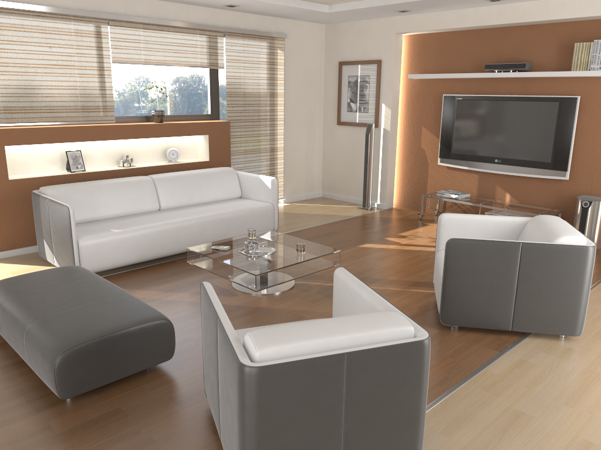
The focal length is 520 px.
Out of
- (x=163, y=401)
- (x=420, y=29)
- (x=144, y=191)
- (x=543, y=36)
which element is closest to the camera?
(x=163, y=401)

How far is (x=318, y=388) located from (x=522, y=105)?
5039mm

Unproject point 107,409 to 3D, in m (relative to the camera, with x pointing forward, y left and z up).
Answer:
(2.61, 0.97, -0.93)

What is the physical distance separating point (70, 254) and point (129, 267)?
0.59 meters

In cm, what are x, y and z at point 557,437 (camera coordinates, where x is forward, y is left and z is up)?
(243, -120, -100)

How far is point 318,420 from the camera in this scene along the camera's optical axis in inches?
73.6

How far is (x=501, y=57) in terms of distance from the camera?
5994mm

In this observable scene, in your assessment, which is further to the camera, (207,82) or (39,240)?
(207,82)

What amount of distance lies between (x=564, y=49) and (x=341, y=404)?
514 centimetres

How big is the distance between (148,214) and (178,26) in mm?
2239

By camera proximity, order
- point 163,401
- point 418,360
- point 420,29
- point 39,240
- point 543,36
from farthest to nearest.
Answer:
point 420,29, point 543,36, point 39,240, point 163,401, point 418,360

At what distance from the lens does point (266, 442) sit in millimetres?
1816

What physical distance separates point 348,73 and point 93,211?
4097mm

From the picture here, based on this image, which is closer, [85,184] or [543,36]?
[85,184]

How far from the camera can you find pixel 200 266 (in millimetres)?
4215

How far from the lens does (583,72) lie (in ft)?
17.2

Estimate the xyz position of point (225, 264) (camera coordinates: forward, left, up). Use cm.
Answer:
(426, 61, -32)

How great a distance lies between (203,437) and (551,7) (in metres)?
5.26

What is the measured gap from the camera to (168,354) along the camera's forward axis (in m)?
2.96

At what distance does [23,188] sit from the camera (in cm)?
496

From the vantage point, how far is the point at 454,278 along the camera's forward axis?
3.40m

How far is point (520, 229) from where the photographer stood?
3928 mm

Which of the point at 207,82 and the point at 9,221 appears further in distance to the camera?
the point at 207,82
